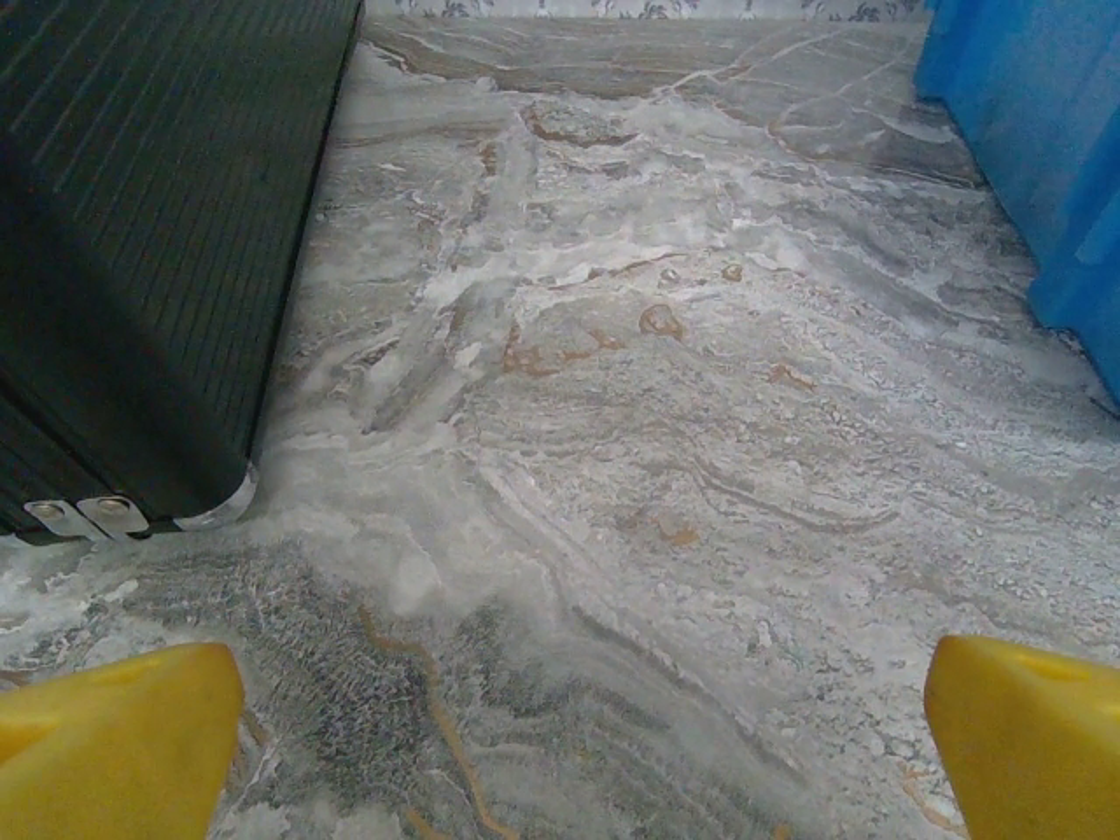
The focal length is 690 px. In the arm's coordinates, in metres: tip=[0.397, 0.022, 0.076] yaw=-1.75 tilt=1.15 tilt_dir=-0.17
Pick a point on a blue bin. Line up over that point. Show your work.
Blue bin: at (1024, 70)
Going straight down, the gripper lands at: (584, 782)
Gap right in the picture: about 0.149 m
Gap up in the picture: about 0.204 m
Picture right, in the arm's axes = (cos(yaw), sin(yaw)) = (cos(-1.75), sin(-1.75)) = (-0.178, -0.984)
Picture up, in the arm's axes = (-sin(yaw), cos(yaw)) = (0.984, -0.178)
Move = gap right * picture right + gap up * picture up = 0.149 * (-0.178, -0.984) + 0.204 * (0.984, -0.178) = (0.174, -0.183) m
Goal = tip + move = (0.397, 0.022) + (0.174, -0.183) = (0.571, -0.161) m
Length of the move = sqrt(0.174^2 + (-0.183)^2) = 0.253 m
Lined up before the move (within 0.02 m)? 0.253 >= 0.02, so no
